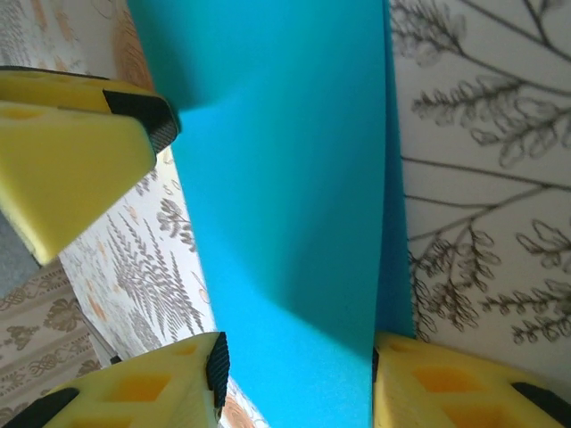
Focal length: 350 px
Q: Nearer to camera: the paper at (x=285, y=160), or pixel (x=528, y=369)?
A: pixel (x=528, y=369)
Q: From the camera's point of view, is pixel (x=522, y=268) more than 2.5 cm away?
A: Yep.
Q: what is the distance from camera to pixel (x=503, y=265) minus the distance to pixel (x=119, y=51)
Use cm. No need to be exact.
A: -8
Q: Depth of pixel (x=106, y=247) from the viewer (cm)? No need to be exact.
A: 29
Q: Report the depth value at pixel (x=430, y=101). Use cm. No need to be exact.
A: 6
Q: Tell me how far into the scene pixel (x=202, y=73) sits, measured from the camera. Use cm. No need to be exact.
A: 11
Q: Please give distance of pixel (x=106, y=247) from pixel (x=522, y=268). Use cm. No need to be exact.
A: 30
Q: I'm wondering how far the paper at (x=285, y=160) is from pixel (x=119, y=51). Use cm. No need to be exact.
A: 10
